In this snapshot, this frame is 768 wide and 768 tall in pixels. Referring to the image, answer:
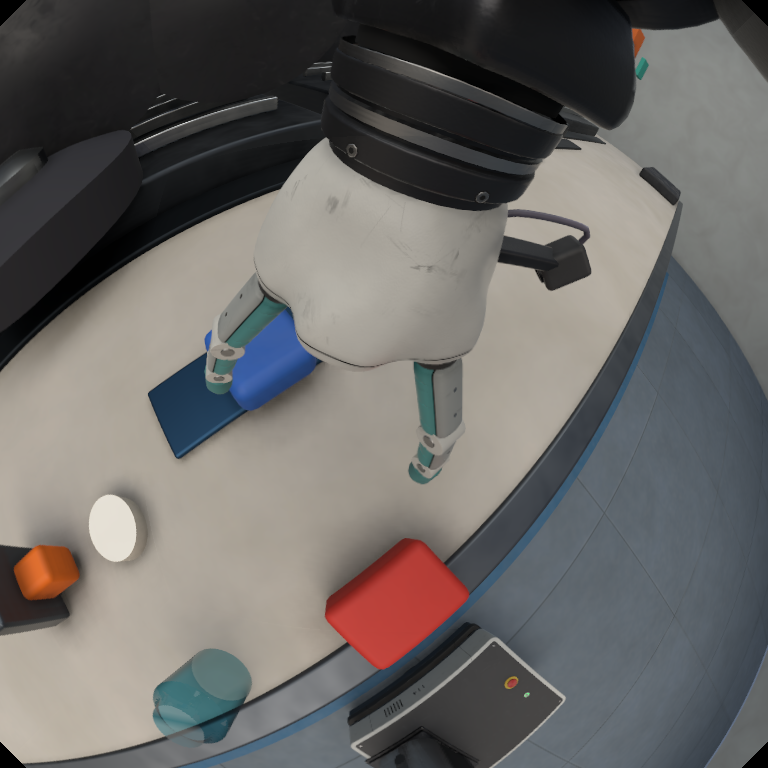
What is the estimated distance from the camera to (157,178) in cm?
30.8

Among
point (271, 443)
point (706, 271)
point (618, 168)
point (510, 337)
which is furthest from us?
point (706, 271)

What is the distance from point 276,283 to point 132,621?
0.320 meters

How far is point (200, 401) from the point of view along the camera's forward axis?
25.6 centimetres

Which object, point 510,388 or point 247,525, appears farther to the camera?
point 510,388

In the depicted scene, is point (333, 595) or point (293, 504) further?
point (293, 504)

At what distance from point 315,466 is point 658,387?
2255mm

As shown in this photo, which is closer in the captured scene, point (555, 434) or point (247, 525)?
point (247, 525)

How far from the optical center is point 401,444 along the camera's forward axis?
27.7cm

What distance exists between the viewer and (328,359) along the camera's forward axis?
0.095m

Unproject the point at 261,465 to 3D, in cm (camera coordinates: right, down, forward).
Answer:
(-10.4, 6.9, 25.0)

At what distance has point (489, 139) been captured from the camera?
0.146ft

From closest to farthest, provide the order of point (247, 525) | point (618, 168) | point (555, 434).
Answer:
point (247, 525)
point (555, 434)
point (618, 168)

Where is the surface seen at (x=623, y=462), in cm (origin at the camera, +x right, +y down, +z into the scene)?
(122.1, 40.0, 125.7)

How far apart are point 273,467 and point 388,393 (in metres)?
0.124

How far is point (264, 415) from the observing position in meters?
0.269

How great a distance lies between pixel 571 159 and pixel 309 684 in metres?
1.413

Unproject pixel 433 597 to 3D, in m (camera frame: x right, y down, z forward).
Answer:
(0.034, 0.146, 0.181)

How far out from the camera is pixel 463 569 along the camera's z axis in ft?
0.755

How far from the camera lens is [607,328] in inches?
15.53

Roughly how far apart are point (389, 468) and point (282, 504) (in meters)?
0.096

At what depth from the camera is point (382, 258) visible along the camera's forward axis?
0.071 metres

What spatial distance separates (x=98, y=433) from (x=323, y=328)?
1.042 ft
